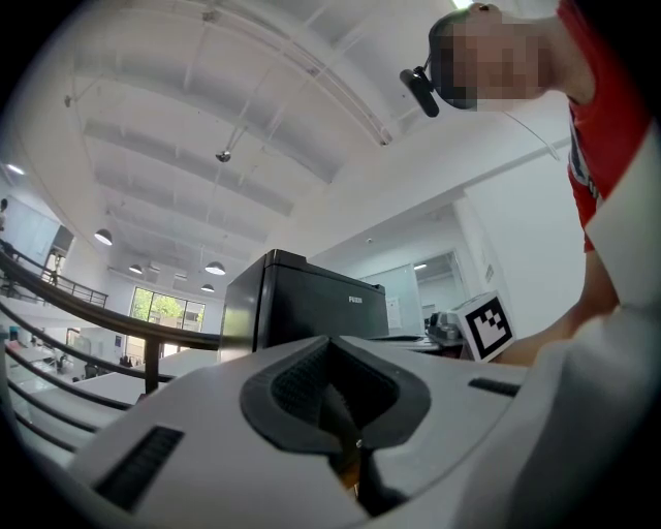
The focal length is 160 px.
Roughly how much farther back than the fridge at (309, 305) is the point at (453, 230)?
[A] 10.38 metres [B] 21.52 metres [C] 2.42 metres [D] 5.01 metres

[C]

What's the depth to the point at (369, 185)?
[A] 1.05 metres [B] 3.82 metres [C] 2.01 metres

[C]

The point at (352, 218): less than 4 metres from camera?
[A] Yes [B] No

[A]

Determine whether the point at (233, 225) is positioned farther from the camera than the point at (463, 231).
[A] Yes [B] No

[A]

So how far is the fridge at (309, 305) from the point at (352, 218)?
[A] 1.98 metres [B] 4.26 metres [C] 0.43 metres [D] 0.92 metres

[A]

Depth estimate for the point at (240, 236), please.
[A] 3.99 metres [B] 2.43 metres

[A]

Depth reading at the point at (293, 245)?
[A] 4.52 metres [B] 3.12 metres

[B]

